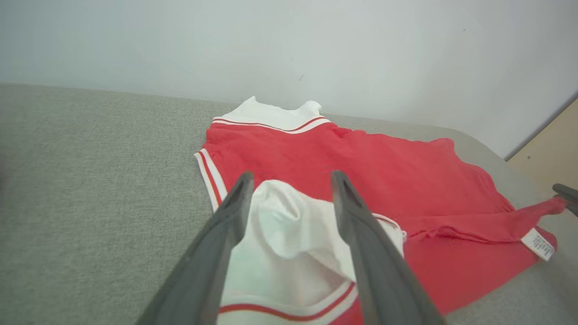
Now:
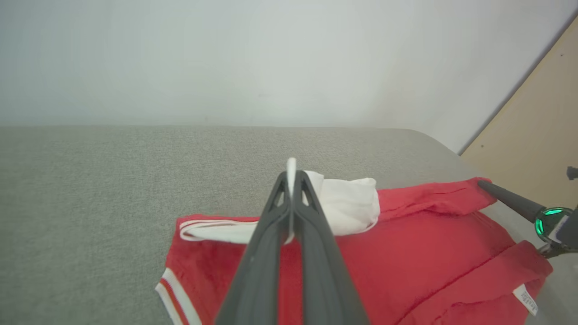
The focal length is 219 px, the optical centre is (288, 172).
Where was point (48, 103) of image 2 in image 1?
[94, 71]
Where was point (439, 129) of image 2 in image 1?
[484, 134]
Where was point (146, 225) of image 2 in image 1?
[180, 190]
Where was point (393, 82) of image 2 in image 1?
[441, 77]
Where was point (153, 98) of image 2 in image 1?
[193, 74]
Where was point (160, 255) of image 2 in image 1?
[191, 222]
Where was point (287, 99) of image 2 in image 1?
[325, 87]
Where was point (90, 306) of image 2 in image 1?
[116, 263]
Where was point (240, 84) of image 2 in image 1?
[279, 66]
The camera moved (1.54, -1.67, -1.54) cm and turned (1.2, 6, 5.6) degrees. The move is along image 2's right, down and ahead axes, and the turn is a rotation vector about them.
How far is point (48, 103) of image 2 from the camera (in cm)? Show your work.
Same point in image 1: (94, 71)
Lens distortion: too large to triangulate
Estimated depth ≈ 34.6 cm
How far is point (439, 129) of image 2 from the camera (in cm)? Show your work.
Same point in image 1: (484, 134)
Lens distortion: too large to triangulate
Estimated depth ≈ 94.9 cm
